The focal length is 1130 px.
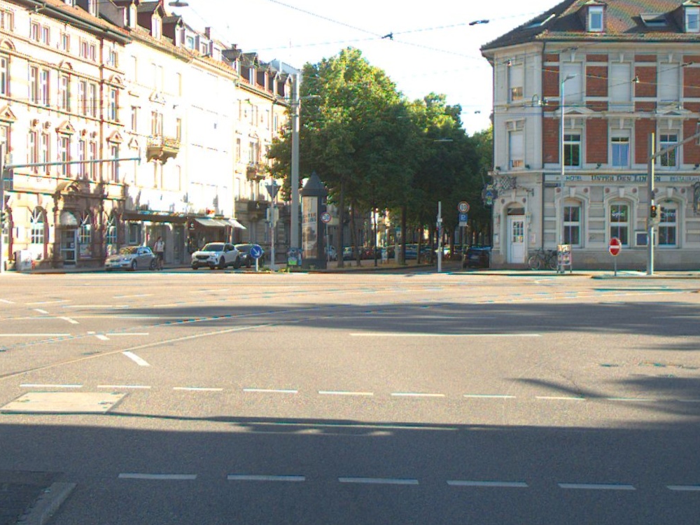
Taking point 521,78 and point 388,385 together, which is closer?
point 388,385

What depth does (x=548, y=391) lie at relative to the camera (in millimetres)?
11313

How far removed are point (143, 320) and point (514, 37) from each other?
1738 inches

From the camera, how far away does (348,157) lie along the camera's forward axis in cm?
6863

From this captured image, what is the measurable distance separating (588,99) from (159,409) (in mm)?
51650

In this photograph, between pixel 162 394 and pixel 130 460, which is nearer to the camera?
pixel 130 460

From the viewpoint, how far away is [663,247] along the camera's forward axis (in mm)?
58594

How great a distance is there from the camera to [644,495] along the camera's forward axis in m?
6.89

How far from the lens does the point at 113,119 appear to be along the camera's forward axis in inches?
2895

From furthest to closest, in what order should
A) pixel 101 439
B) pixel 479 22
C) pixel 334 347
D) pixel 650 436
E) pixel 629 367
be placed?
pixel 479 22 → pixel 334 347 → pixel 629 367 → pixel 650 436 → pixel 101 439

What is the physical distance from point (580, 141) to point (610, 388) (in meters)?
48.1

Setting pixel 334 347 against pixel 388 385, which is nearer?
pixel 388 385

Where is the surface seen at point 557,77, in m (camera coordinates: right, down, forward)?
(10.63, -9.04, 58.22)

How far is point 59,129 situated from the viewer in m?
66.8

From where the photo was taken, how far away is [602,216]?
58397mm

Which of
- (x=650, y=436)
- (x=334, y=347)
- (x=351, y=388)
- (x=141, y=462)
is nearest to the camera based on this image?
(x=141, y=462)

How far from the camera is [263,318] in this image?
1943 cm

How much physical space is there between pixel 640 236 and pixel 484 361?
154ft

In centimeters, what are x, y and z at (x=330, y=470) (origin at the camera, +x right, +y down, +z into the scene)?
(-12, 126, 726)

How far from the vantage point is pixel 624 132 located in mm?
58563

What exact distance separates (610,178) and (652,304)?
34930 millimetres

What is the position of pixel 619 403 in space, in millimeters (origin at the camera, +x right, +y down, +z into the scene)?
(2460, 1230, 10478)

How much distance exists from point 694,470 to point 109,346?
8.65 m
